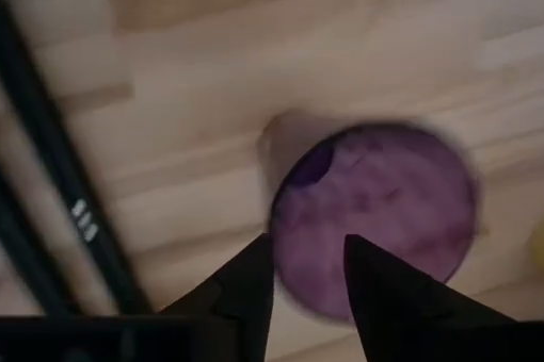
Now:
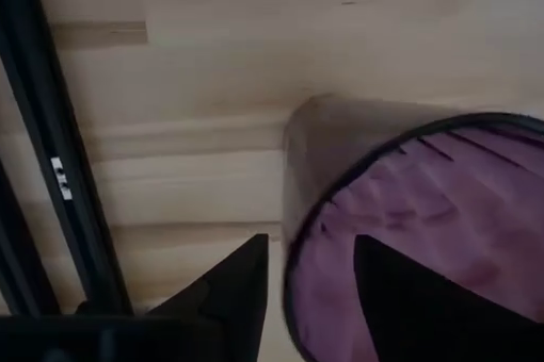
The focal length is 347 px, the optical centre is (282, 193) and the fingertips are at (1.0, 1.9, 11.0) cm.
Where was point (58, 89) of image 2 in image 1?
[70, 150]
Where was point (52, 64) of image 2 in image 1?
[61, 129]
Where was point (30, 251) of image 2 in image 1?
[65, 288]
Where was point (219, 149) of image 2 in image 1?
[207, 173]
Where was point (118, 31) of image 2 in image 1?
[109, 93]
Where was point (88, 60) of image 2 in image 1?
[89, 120]
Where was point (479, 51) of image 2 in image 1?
[402, 55]
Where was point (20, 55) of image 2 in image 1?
[37, 128]
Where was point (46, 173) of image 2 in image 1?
[69, 221]
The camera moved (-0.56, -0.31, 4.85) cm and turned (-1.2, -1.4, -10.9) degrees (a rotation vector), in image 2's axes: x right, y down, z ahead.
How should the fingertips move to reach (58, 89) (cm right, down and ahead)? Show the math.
Match in image 1: (70, 150)
Lens distortion: small
Without the rotation = (70, 150) rotated by (1.2, 1.4, 10.9) degrees = (93, 105)
Parallax in x = 93 - 58 = 35 px
Pixels from centre = 93 - 282 = -189 px
Depth = (focal length · move right - pixels from centre · move ahead) / parallax = (347 · (-0.56) - (-189) · 4.85) / 35 = (-194.32 - (-916.65)) / 35 = 722.33 / 35 = 20.6 cm
Right of the camera ≈ -13.5 cm
Down from the camera ≈ -6.3 cm
From the fingertips = (right, down, depth) - fingertips = (-13.5, -6.3, 20.6) - (1.0, 1.9, 11.0) = (-14.5, -8.2, 9.6) cm
Would closing now pinch that exact spot? no
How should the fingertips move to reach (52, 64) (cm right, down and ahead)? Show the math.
Match in image 1: (61, 129)
Lens distortion: small
Without the rotation = (61, 129) rotated by (1.2, 1.4, 10.9) degrees = (88, 83)
Parallax in x = 88 - 52 = 36 px
Pixels from centre = 88 - 282 = -194 px
Depth = (focal length · move right - pixels from centre · move ahead) / parallax = (347 · (-0.56) - (-194) · 4.85) / 36 = (-194.32 - (-940.9)) / 36 = 746.58 / 36 = 20.7 cm
Right of the camera ≈ -13.9 cm
Down from the camera ≈ -7.9 cm
From the fingertips = (right, down, depth) - fingertips = (-13.9, -7.9, 20.7) - (1.0, 1.9, 11.0) = (-14.9, -9.8, 9.7) cm
Would closing now pinch that exact spot? no
